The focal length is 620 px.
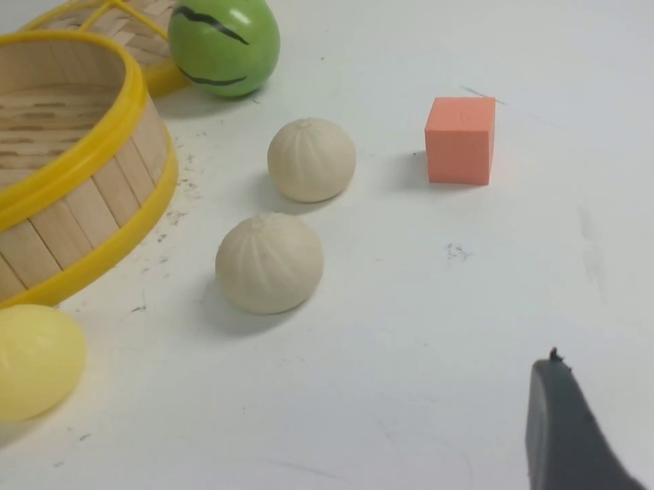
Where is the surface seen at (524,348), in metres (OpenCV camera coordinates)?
(0.084, 0.044, 0.256)

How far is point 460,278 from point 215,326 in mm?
119

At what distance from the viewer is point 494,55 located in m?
0.443

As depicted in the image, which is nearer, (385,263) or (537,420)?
(537,420)

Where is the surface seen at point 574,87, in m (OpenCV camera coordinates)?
(0.161, -0.103, 0.395)

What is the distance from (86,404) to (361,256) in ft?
0.469

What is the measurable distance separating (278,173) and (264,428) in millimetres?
145

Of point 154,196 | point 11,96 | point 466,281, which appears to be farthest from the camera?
point 11,96

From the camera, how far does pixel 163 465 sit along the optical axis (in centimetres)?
25.0

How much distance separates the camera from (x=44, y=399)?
26.8cm

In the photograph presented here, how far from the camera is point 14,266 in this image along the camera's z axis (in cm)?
31.1

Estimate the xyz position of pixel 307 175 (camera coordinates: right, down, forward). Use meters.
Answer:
(-0.010, -0.038, 0.337)

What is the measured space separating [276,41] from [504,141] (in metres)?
0.177

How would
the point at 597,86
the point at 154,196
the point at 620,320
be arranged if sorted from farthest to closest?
the point at 597,86
the point at 154,196
the point at 620,320

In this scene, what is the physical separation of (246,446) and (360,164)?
0.188 meters

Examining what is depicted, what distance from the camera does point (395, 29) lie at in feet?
1.644

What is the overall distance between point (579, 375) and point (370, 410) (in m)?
0.085

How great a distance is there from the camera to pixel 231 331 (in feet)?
0.967

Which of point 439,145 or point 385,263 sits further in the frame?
point 439,145

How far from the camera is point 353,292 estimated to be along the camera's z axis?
299 mm

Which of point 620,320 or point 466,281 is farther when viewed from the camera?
point 466,281

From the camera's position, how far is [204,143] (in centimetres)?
42.3

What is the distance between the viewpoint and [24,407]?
265mm
